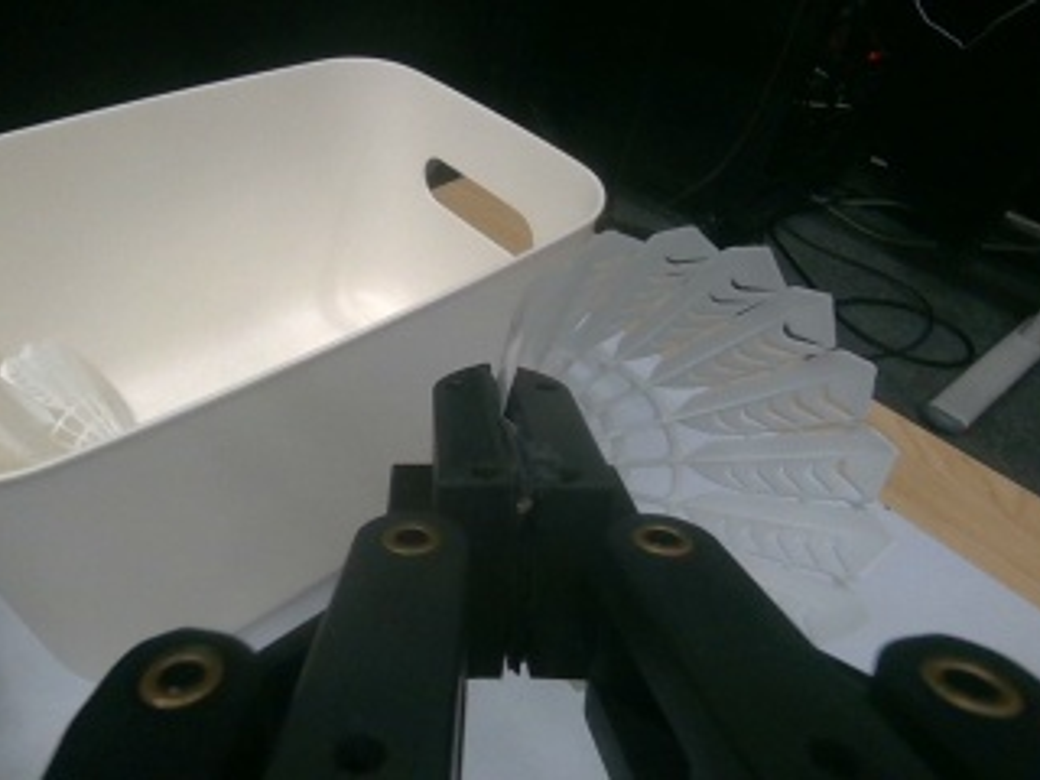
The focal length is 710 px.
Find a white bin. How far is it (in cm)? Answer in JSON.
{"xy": [203, 235], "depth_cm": 36.8}
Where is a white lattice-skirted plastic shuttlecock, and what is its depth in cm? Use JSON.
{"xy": [687, 346], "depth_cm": 16.4}
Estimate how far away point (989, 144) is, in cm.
126.8
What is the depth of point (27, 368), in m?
0.312
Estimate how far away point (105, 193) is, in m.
0.323
